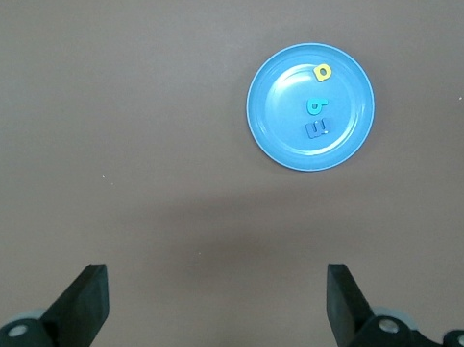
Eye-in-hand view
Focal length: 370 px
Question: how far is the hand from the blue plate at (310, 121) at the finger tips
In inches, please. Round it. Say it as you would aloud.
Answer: eighteen inches

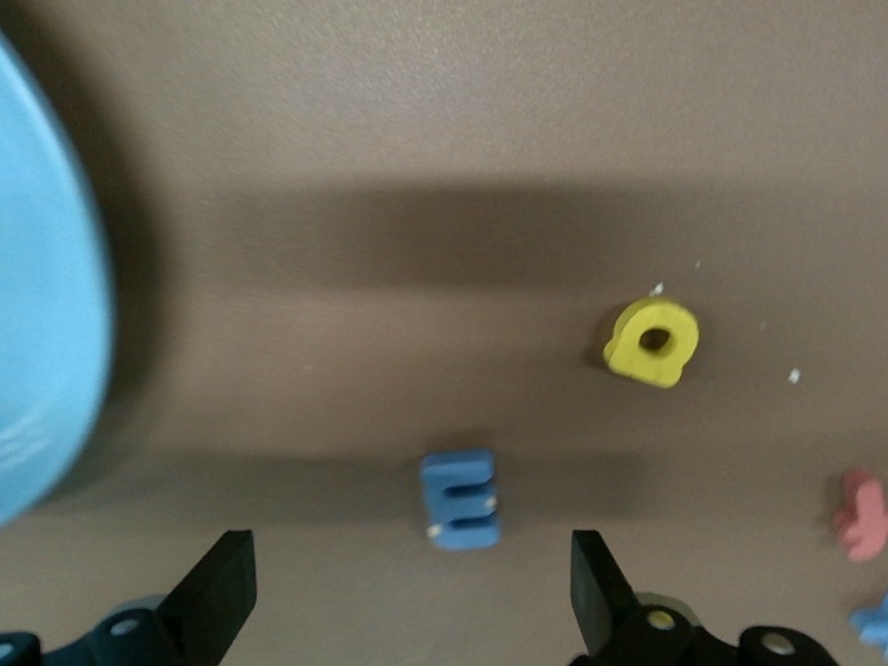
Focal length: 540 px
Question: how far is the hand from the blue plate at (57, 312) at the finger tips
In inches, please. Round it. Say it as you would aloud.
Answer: five inches

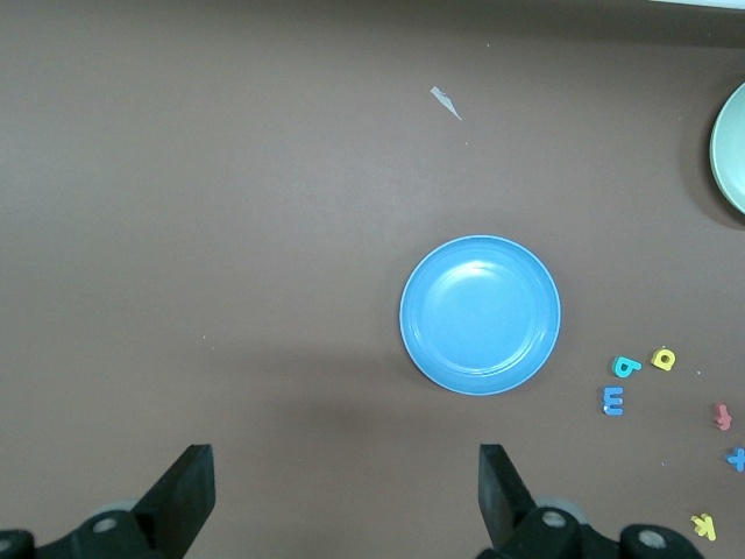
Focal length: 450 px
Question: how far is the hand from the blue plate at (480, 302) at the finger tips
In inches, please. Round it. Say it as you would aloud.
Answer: seventeen inches

